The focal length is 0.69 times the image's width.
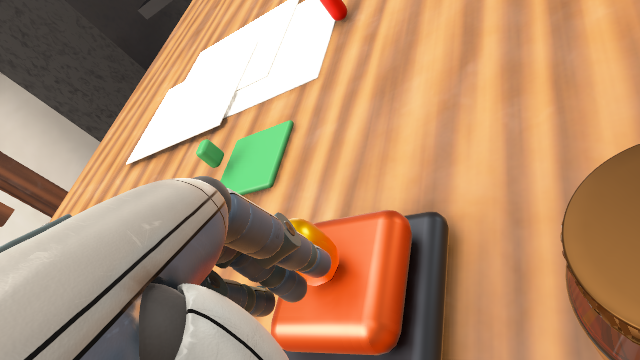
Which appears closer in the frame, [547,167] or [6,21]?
[547,167]

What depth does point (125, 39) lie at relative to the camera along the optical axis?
1.63 meters

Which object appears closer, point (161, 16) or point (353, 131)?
point (353, 131)

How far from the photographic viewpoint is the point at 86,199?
783 millimetres

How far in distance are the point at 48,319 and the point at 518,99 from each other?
321mm

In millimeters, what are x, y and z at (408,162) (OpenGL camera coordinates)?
(69, 14, -347)

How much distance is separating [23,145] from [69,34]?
37.31 inches

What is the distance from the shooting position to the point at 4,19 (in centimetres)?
161.1

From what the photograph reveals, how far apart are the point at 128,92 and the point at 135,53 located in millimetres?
207

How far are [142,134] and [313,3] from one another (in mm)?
388

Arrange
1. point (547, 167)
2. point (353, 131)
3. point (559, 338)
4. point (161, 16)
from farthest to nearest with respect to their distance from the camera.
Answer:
point (161, 16) → point (353, 131) → point (547, 167) → point (559, 338)

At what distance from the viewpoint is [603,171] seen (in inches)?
6.04

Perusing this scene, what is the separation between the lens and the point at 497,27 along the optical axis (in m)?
0.38

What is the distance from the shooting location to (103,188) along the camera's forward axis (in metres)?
0.76

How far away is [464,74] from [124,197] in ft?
1.07

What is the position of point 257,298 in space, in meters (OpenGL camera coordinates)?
(-0.028, -0.053, -0.199)

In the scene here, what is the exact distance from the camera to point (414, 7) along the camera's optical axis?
480 mm

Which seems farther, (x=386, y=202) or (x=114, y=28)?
(x=114, y=28)

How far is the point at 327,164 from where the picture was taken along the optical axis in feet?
1.34

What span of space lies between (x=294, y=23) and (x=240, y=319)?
2.071 feet

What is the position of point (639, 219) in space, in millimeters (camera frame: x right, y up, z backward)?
(99, -12, -138)

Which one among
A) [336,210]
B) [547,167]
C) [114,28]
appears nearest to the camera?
[547,167]

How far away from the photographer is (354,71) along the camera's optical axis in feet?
1.57
